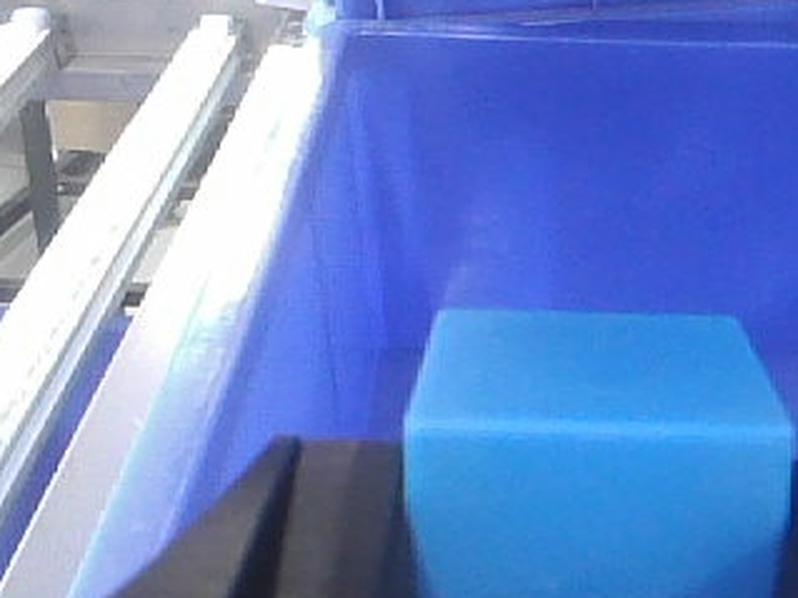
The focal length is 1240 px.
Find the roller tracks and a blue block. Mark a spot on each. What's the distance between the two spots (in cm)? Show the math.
Roller tracks: pixel (16, 334), depth ≈ 64.2 cm
Blue block: pixel (589, 531), depth ≈ 11.1 cm
Gap in the image plane ≈ 28.6 cm
Depth gap = 64.2 − 11.1 = 53.1 cm
Total distance = √(gap in the image plane² + depth gap²) = √(28.6² + 53.1²) = 60.3 cm
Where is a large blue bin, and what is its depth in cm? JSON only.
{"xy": [664, 181], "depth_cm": 58.3}
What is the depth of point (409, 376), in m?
0.60
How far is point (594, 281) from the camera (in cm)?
60.7
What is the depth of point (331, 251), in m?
0.49
